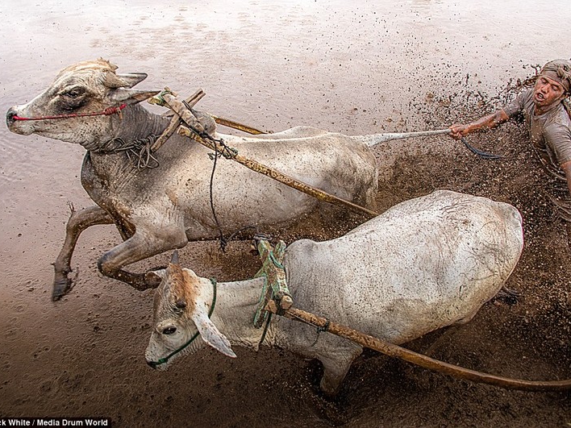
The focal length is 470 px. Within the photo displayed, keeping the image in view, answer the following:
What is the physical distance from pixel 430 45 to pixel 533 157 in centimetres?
605

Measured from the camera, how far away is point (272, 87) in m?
8.97

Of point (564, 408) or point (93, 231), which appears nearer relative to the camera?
point (564, 408)

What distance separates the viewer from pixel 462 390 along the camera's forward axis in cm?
387

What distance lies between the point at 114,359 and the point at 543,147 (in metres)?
4.60

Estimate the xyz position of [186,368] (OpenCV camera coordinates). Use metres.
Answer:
(-0.89, 1.39, 4.21)

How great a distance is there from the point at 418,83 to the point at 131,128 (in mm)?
6205

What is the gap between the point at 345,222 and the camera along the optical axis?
15.4ft

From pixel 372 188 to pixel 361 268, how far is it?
1500mm

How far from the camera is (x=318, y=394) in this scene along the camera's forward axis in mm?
3833

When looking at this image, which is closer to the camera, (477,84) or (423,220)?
(423,220)

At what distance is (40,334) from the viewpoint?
4696mm

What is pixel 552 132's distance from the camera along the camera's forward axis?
13.5 ft

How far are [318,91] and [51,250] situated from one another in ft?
17.6

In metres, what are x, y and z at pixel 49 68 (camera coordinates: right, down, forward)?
(-4.99, -3.08, 10.02)

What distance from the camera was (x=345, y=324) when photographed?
132 inches

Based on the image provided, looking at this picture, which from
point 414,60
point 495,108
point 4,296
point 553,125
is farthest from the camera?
point 414,60

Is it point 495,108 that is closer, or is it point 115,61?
point 495,108

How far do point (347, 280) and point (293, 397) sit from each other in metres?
1.27

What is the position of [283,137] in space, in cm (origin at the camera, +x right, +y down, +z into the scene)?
(-2, -76, 461)

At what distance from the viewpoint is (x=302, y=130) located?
481 centimetres

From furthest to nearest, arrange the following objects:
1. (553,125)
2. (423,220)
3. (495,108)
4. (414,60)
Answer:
1. (414,60)
2. (495,108)
3. (553,125)
4. (423,220)

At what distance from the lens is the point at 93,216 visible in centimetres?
474
